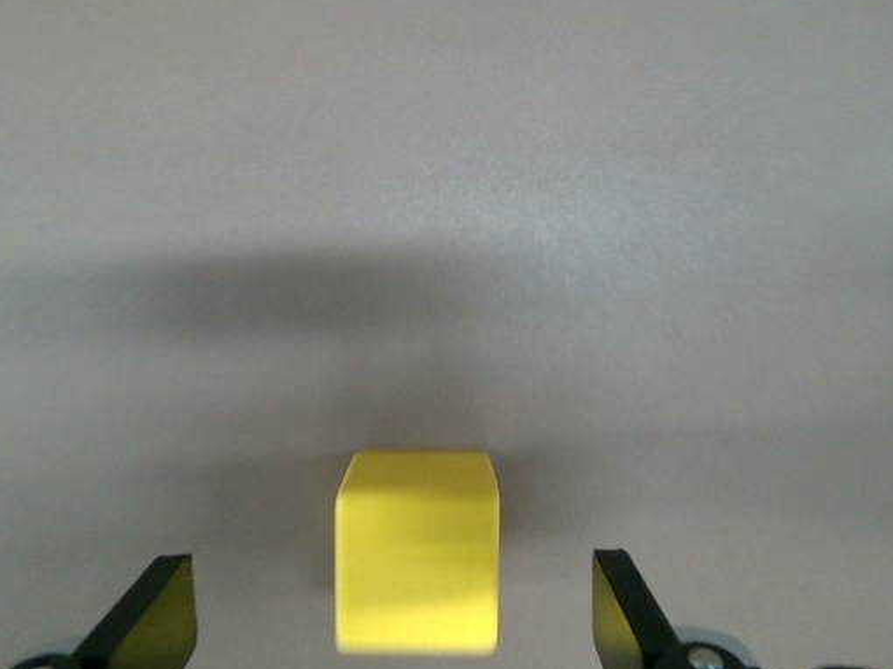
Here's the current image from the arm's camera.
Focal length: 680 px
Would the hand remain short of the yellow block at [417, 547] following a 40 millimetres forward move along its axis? No
